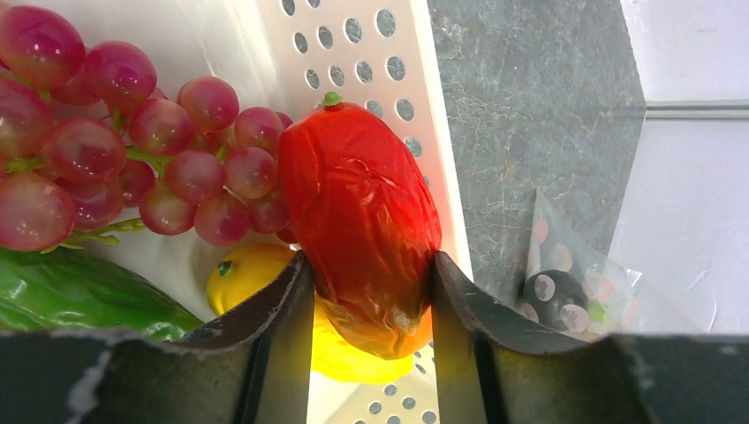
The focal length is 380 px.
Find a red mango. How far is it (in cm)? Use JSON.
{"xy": [358, 203], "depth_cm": 11.1}
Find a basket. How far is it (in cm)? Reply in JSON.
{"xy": [353, 53], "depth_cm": 14.1}
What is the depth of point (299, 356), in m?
0.080
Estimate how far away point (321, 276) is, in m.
0.114
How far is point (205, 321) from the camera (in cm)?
17.0
